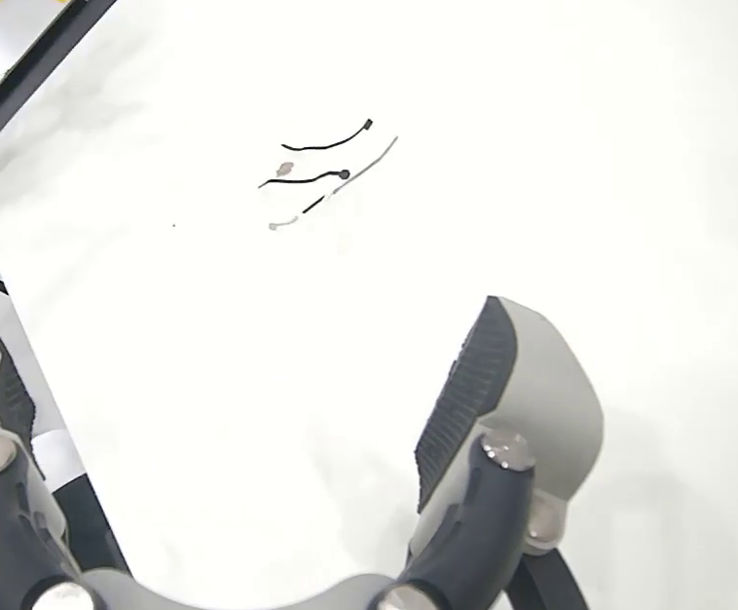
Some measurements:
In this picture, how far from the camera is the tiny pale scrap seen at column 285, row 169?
approximately 32.6 cm
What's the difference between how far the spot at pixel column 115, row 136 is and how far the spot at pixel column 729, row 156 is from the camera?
approximately 14.9 cm
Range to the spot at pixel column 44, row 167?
approximately 41.8 cm
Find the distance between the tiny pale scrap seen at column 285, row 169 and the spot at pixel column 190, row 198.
approximately 8.3 cm
